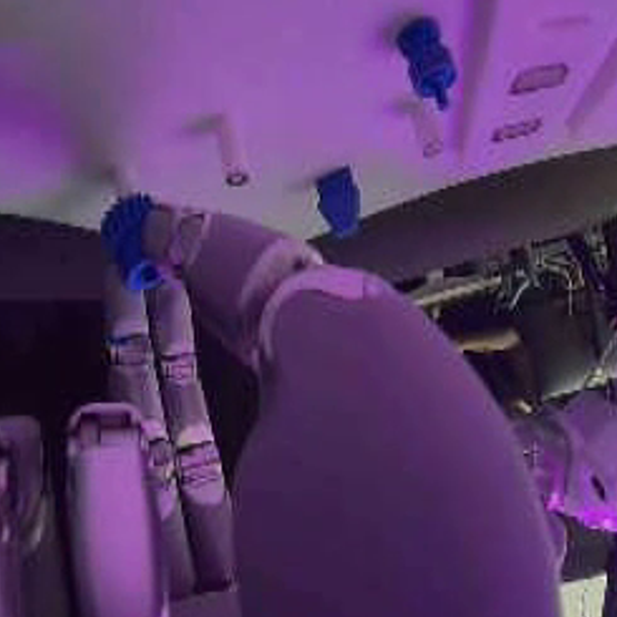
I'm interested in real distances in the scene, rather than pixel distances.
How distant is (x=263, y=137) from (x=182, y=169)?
0.032 metres

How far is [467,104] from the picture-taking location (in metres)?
0.131

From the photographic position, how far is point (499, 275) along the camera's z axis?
1400 mm

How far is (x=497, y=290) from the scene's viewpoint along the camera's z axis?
1409mm

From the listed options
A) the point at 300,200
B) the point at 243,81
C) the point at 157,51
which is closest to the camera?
the point at 157,51

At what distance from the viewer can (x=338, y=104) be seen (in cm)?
11.9

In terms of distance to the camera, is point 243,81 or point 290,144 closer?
point 243,81

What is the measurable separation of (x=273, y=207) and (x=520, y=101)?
0.128 metres

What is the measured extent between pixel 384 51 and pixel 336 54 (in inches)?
0.62

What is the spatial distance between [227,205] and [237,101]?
6.8 cm

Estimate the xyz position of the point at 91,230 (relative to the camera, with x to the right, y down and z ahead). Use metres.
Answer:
(-0.095, -0.032, 0.134)

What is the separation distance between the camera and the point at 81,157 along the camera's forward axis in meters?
0.092

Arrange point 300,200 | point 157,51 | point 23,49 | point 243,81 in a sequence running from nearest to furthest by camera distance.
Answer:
1. point 23,49
2. point 157,51
3. point 243,81
4. point 300,200

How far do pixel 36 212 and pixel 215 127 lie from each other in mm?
72

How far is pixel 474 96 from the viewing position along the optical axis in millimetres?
123

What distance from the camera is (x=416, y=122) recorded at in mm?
136

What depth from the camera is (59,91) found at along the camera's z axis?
0.219ft

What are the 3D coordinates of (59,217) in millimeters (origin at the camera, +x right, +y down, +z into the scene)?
(-97, -34, 113)

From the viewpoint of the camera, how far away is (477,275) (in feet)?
4.747

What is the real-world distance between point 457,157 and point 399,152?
0.042m

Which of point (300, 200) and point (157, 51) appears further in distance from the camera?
point (300, 200)

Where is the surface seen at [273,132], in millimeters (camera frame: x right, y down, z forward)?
(-12, -53, 124)

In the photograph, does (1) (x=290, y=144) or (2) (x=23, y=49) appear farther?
(1) (x=290, y=144)
